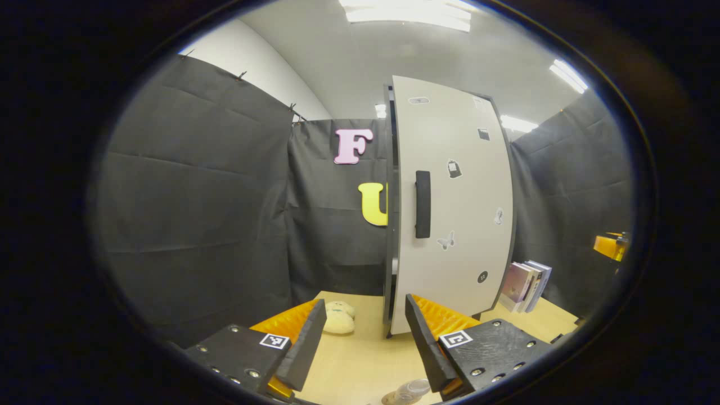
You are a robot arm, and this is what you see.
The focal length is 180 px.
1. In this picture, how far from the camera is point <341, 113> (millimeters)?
3105 millimeters
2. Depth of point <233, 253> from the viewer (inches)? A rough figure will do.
28 inches
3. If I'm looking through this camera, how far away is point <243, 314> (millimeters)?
635 millimeters
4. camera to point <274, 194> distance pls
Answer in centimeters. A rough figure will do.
105 centimeters
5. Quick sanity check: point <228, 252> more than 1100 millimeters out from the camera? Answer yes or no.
no
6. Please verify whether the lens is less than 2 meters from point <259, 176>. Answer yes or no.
yes
